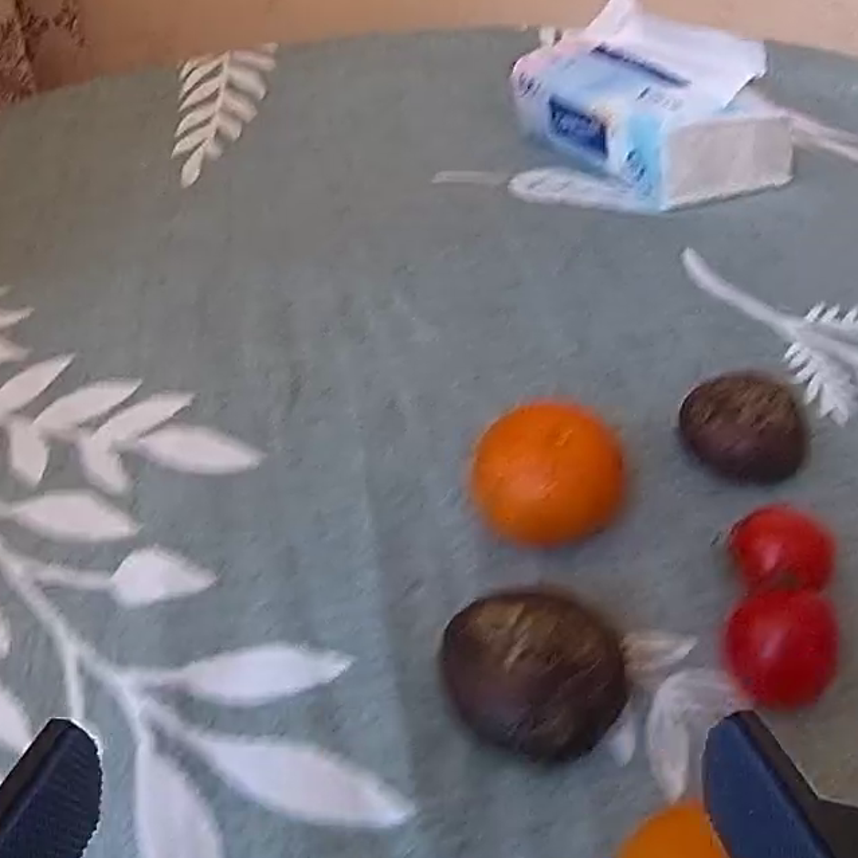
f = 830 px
Answer with the object that is smaller in real life, the tissue box at pixel (x=645, y=98) or the dark wrinkled passion fruit at pixel (x=532, y=668). dark wrinkled passion fruit
which way does the dark wrinkled passion fruit at pixel (x=532, y=668) move in the image to get to the large orange at pixel (x=547, y=474), up or down? up
In the image, should the large orange at pixel (x=547, y=474) move up or down to reach the tissue box at pixel (x=645, y=98)? up
